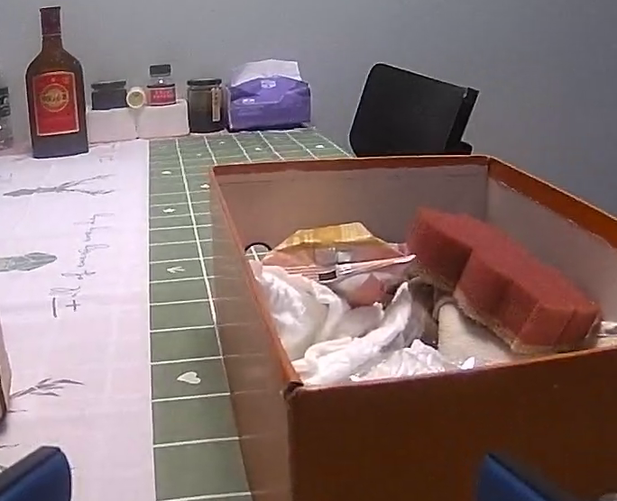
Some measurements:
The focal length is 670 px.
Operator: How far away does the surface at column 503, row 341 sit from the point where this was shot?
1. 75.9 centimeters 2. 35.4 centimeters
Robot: 2
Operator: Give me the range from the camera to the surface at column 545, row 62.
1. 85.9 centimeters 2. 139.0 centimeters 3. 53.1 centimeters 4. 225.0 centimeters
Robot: 2
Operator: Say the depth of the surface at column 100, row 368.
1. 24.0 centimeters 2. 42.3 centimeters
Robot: 2
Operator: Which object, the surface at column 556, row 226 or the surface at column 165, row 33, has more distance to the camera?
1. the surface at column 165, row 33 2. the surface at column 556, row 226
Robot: 1
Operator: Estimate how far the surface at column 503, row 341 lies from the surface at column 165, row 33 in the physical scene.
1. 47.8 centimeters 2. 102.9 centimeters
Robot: 2
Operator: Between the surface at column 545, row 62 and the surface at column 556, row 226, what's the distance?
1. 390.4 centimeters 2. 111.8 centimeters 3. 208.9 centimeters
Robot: 2
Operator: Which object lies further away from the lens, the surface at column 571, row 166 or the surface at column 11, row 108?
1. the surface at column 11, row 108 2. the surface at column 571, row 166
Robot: 2
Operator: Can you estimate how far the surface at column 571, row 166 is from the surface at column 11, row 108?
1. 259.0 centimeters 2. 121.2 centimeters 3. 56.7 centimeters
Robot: 2
